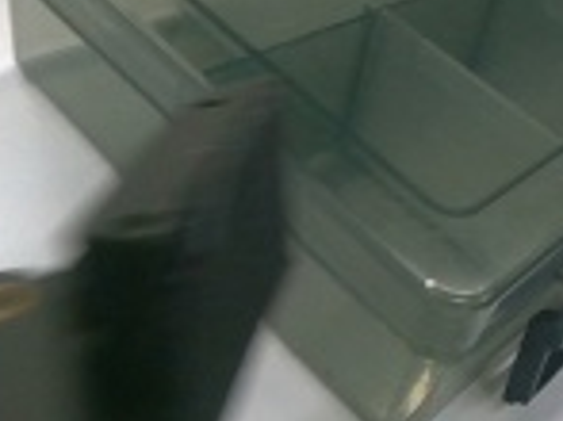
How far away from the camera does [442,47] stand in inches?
7.16

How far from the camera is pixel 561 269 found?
0.137 m

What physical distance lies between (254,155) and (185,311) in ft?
0.073

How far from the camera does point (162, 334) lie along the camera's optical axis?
3.02 inches

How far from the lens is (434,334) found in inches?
4.85

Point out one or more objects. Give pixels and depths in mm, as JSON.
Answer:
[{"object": "box", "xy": [419, 24], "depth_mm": 180}]

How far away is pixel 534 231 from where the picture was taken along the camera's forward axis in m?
0.131

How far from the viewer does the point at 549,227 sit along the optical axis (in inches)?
5.20

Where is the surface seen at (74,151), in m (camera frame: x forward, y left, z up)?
(0.192, 0.043, 0.013)

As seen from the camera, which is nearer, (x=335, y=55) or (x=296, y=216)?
(x=296, y=216)

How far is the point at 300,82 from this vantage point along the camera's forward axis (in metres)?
0.153

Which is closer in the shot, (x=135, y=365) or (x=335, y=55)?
(x=135, y=365)

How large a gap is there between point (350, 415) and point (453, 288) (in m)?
0.044

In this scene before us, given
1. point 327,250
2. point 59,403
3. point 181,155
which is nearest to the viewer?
point 59,403

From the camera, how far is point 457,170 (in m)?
0.140

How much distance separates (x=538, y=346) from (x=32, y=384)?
100 mm

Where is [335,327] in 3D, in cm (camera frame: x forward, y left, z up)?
(14.7, -1.0, -2.0)
